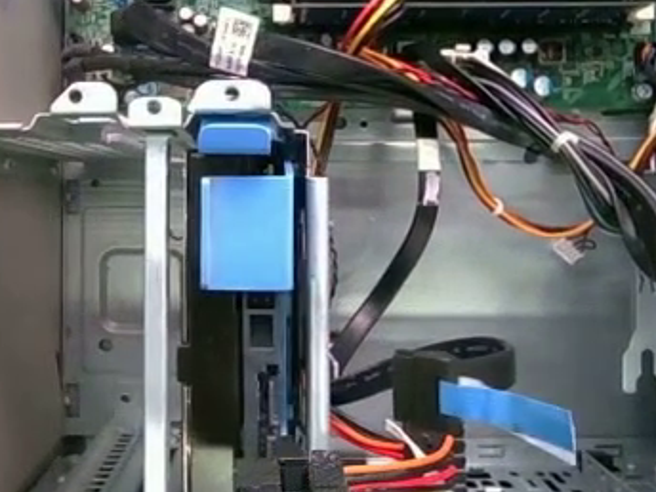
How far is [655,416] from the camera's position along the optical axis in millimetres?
344

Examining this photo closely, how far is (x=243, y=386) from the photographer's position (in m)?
0.179

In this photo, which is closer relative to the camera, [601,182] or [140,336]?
[601,182]

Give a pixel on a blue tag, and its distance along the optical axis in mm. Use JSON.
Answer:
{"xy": [508, 412], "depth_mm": 141}

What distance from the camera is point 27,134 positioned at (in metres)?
0.179

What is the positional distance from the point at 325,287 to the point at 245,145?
0.133ft

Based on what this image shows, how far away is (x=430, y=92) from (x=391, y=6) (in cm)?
3.1

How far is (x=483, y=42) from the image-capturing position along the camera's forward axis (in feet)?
0.998

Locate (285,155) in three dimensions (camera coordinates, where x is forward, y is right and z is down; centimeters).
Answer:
(18.4, -1.1, -2.2)

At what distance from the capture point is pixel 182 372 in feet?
0.581

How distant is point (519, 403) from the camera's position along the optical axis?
0.138m

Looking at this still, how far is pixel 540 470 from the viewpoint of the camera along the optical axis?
33.1cm

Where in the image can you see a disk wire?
(401, 452)

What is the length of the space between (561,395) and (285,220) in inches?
8.46

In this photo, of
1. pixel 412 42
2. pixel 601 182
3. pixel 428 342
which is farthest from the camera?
pixel 428 342

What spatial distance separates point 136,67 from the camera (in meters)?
0.252

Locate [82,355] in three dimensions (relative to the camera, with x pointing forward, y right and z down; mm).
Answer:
(320, -105, 47)

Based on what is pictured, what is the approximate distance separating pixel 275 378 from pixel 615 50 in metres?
0.221

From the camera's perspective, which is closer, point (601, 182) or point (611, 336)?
point (601, 182)
